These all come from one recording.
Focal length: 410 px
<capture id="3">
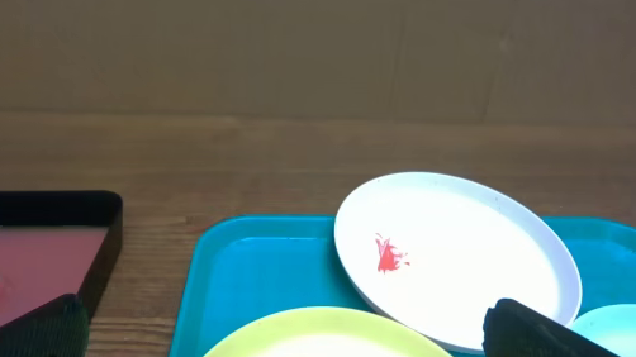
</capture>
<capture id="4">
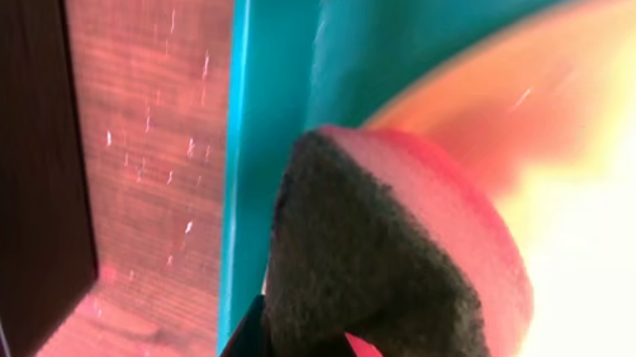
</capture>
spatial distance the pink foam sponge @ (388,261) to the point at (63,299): 12.4 centimetres
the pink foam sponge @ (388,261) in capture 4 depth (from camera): 7.1 centimetres
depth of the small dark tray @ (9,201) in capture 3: 33.7 centimetres
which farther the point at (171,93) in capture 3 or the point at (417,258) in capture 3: The point at (171,93) in capture 3
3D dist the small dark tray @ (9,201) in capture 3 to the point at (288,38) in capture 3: 38.4 centimetres
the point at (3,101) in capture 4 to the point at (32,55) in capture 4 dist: 1.6 centimetres
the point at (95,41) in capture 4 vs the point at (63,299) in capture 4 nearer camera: The point at (95,41) in capture 4
